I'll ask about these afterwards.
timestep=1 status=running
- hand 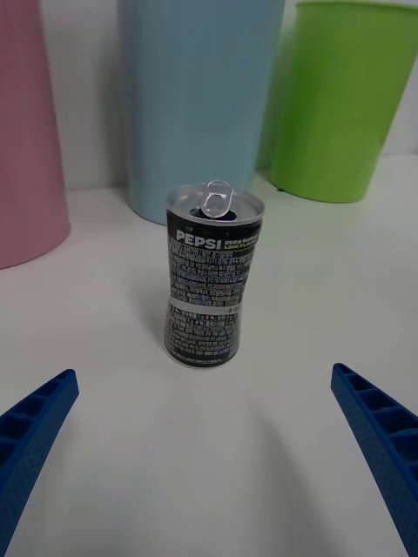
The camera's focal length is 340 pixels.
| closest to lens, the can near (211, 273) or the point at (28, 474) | The point at (28, 474). |
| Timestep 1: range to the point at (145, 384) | 20 cm. |
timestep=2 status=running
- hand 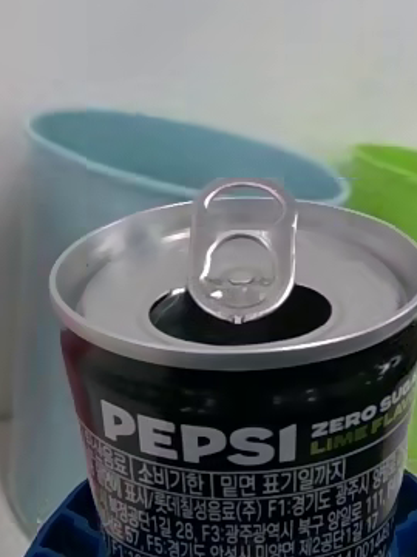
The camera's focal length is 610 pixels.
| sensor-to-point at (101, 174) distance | 25 cm. |
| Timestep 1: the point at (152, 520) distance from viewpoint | 14 cm. |
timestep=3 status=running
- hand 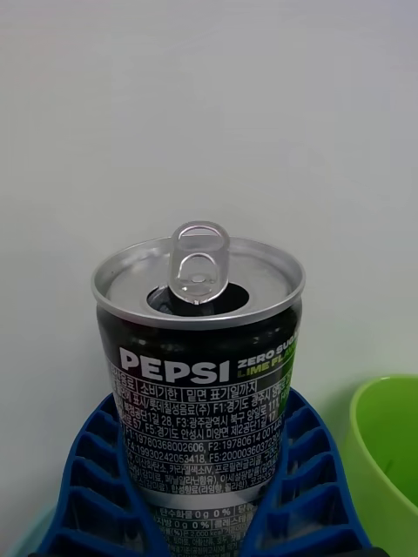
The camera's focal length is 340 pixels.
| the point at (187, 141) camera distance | 16 cm. |
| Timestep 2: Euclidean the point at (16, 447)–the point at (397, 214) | 28 cm. |
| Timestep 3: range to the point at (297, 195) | 20 cm. |
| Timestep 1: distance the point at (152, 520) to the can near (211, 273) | 11 cm. |
